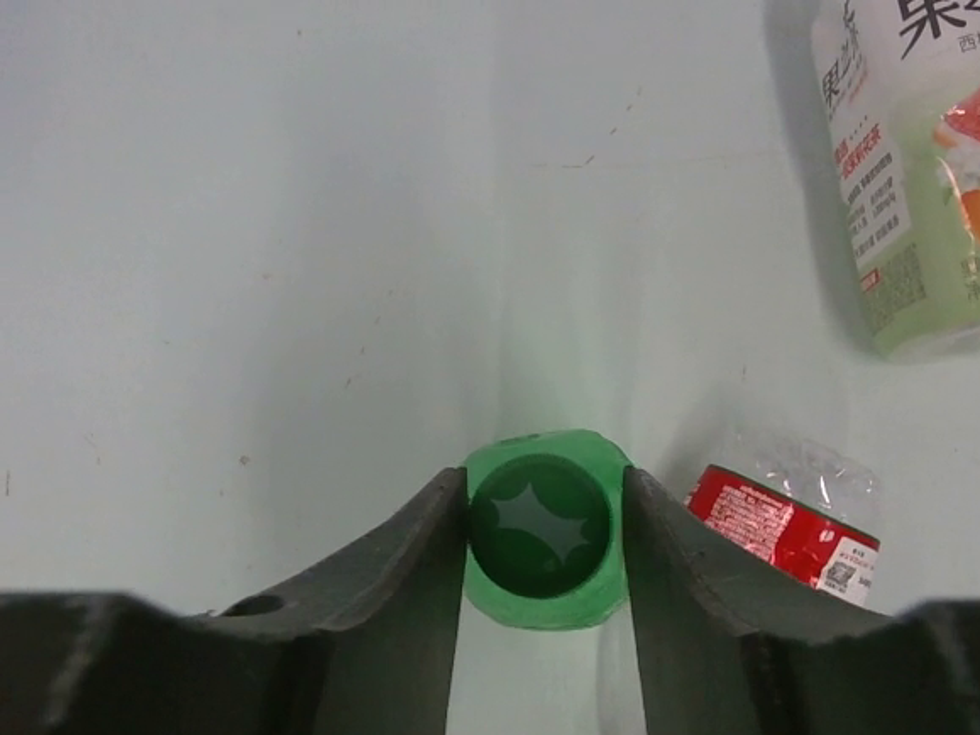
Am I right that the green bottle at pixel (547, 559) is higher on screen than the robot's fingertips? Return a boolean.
false

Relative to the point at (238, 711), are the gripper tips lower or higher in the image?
higher

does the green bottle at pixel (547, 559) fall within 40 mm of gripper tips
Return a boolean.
true

